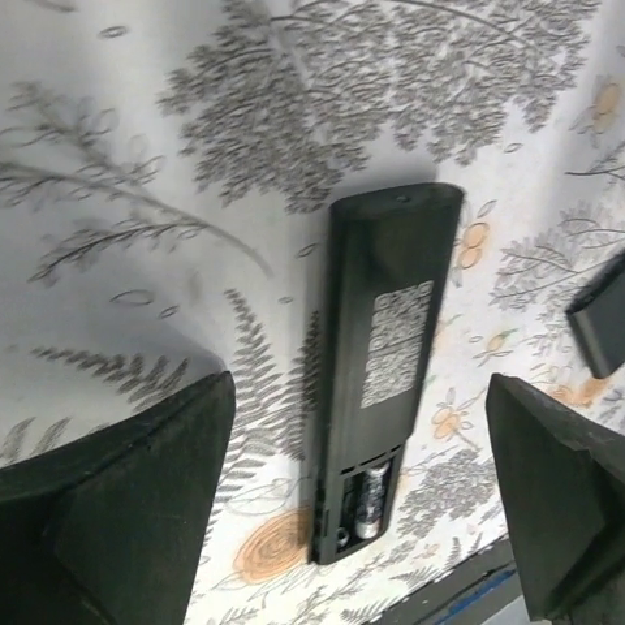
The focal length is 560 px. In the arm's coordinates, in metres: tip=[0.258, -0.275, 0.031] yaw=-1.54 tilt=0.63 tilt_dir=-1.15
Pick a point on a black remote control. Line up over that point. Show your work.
Black remote control: at (387, 365)
Going straight down, the gripper lands at: (338, 372)
Error right in the image: about 0.015 m
Error up in the image: about -0.003 m
Image right, in the arm's axes = (cos(yaw), sin(yaw)) = (cos(-1.54), sin(-1.54)) = (0.031, -1.000)
Image up, in the arm's axes = (-sin(yaw), cos(yaw)) = (1.000, 0.031)
Move = error right * image right + error up * image up = 0.015 * (0.031, -1.000) + (-0.003) * (1.000, 0.031) = (-0.003, -0.015) m
New position = tip + move = (0.258, -0.275) + (-0.003, -0.015) = (0.255, -0.290) m
Length of the move = sqrt((-0.003)^2 + (-0.015)^2) = 0.015 m
Already lined up (within 0.02 m)? 0.015 < 0.02, so yes
